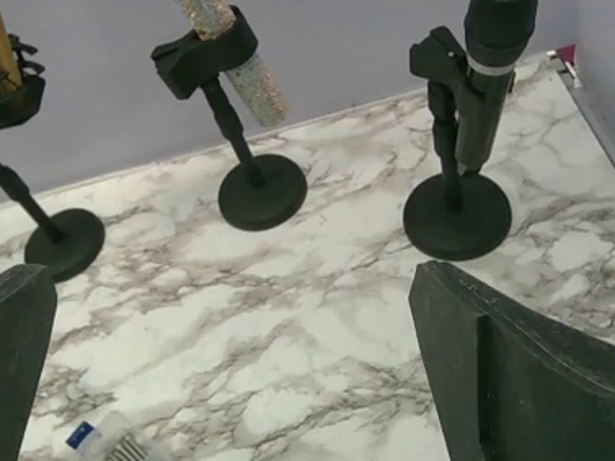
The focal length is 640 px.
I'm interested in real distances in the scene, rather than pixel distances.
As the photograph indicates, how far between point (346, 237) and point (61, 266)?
13.90 inches

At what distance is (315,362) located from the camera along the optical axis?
638 mm

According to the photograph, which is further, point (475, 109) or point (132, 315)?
point (132, 315)

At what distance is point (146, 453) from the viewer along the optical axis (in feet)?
2.029

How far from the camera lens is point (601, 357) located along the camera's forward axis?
3.60 inches

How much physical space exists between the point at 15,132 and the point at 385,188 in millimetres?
482

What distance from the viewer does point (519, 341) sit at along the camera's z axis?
9.7cm

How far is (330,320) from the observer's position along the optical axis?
0.660 metres

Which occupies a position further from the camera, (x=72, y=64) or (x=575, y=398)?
(x=72, y=64)

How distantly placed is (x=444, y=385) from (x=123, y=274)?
2.217ft

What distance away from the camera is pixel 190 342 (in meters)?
0.684

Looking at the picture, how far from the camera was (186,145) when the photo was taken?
2.824ft

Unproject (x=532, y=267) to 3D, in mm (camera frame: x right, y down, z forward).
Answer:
(217, 36, 641)

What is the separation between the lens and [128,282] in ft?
2.468

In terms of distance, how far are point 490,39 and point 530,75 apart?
0.397 metres

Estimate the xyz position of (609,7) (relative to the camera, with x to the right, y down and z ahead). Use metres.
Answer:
(0.319, -0.237, 0.688)

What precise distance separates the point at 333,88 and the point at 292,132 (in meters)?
0.077

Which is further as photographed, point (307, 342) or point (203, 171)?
point (203, 171)

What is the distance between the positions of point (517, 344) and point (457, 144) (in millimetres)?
487

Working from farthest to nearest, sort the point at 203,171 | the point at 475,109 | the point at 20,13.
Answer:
the point at 203,171 → the point at 20,13 → the point at 475,109

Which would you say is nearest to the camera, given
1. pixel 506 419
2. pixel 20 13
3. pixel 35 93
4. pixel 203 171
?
pixel 506 419

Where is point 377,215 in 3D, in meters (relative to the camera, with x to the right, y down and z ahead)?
(0.077, -0.017, 0.722)

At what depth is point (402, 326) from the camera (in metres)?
0.638
